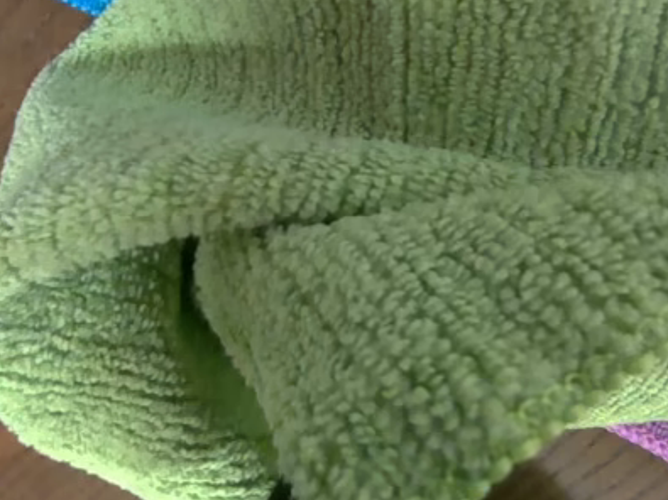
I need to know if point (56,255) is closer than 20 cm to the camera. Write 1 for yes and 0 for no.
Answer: 1
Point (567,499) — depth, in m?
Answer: 0.143 m
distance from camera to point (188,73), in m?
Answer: 0.114 m
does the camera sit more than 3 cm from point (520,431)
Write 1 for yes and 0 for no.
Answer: 1
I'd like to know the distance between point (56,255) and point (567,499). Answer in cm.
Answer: 13.6 cm
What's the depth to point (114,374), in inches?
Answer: 3.9 in
